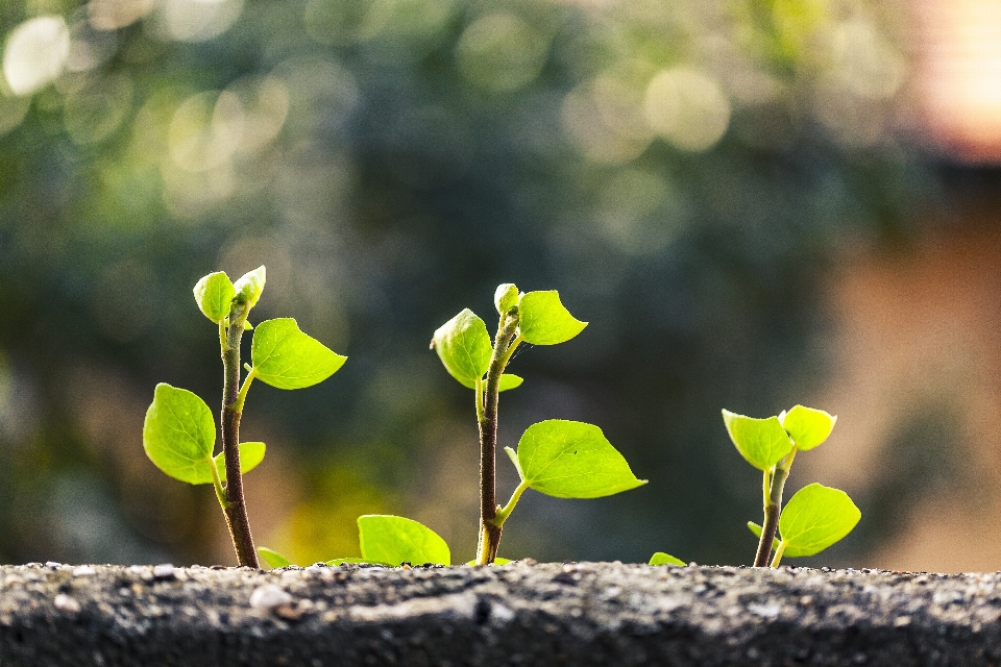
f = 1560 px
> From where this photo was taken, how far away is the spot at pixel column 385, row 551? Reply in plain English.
About 0.467 meters.
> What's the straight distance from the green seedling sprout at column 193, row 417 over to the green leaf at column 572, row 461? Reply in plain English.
It's about 0.106 meters.
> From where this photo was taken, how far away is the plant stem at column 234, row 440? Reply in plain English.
It's about 0.429 meters away.
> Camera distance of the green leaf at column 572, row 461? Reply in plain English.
Around 0.431 meters.
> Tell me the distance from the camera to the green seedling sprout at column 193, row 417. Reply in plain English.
Roughly 0.436 meters from the viewpoint.
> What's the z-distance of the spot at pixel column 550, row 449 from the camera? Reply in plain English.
Approximately 0.432 meters.
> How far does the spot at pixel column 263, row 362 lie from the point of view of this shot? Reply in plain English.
0.431 meters.
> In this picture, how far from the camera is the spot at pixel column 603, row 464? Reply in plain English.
The depth is 0.427 meters.
